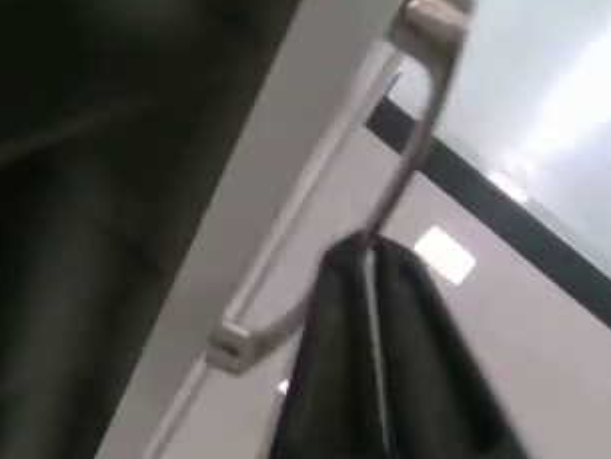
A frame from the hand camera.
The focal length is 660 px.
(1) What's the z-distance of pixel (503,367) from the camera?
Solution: Approx. 4.2 feet
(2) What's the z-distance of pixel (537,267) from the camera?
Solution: Approx. 5.1 feet
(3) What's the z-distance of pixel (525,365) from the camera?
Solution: Approx. 4.3 feet
